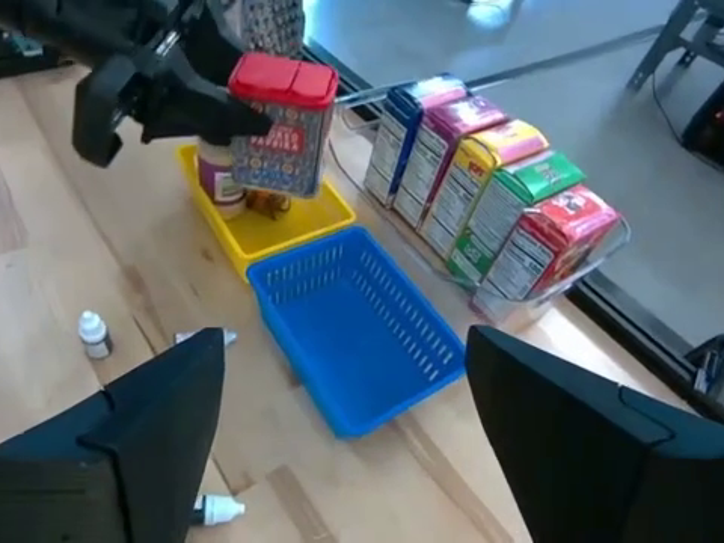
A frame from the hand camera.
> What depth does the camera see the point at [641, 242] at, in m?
2.039
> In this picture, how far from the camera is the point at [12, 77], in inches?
21.6
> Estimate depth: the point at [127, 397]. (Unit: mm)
70
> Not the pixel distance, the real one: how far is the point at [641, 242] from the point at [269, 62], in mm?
2078
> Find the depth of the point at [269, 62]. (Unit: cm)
31.1
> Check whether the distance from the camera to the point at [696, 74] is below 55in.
no
